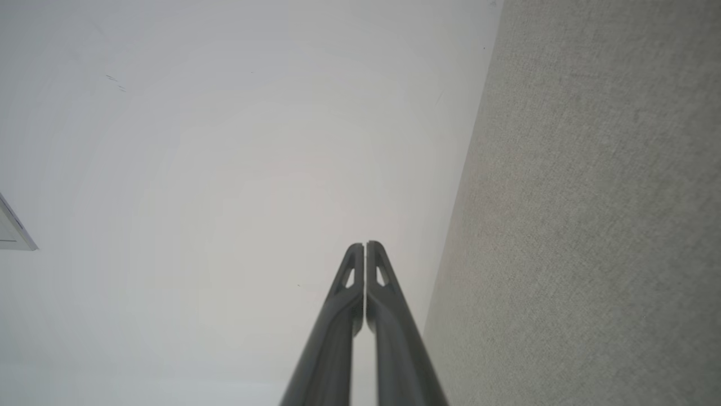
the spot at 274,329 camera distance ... 66.8 centimetres
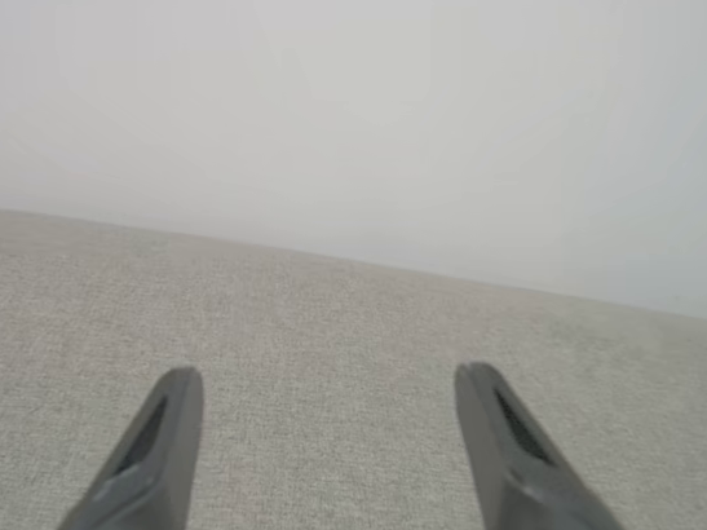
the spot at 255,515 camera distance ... 25.8 centimetres
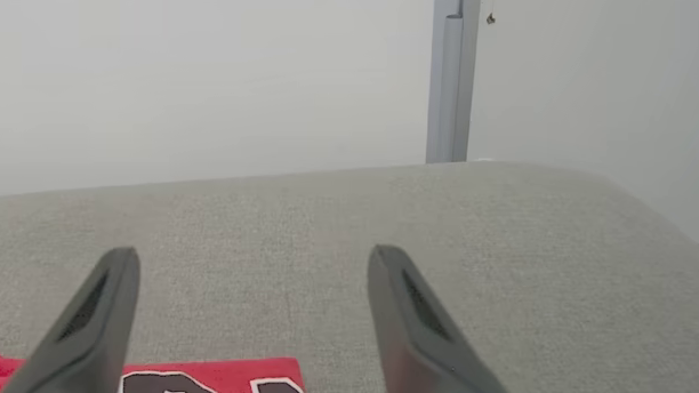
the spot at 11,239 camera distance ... 37.8 centimetres
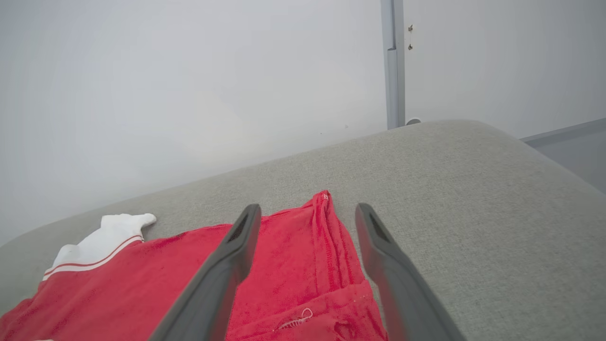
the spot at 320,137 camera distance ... 59.1 centimetres
